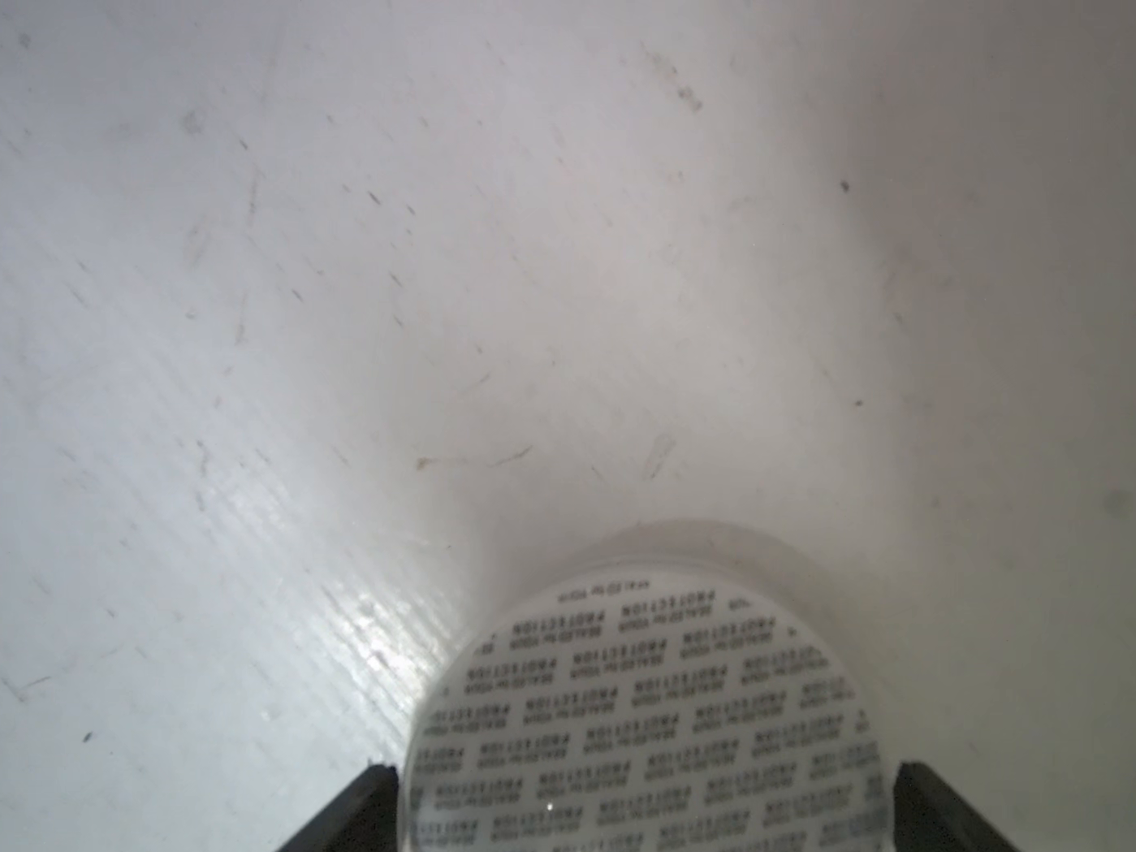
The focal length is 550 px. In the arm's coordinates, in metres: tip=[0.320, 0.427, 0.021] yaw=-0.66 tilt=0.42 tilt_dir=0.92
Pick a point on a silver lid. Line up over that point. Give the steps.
Silver lid: pixel (649, 717)
Going straight down, the gripper lands at: (651, 793)
Offset right in the picture ≈ 0.000 m
Offset up in the picture ≈ 0.015 m
Picture right, in the arm's axes = (cos(yaw), sin(yaw)) = (cos(-0.66), sin(-0.66)) = (0.790, -0.613)
Picture up, in the arm's axes = (-sin(yaw), cos(yaw)) = (0.613, 0.790)
Move = offset right · picture right + offset up · picture up = 0.000 · (0.790, -0.613) + 0.015 · (0.613, 0.790) = (0.009, 0.012) m
New position = tip + move = (0.320, 0.427) + (0.009, 0.012) = (0.329, 0.439) m
Length of the move = √(0.009² + 0.012²) = 0.015 m
Lined up to begin with (within 0.02 m)? 0.015 < 0.02, so yes
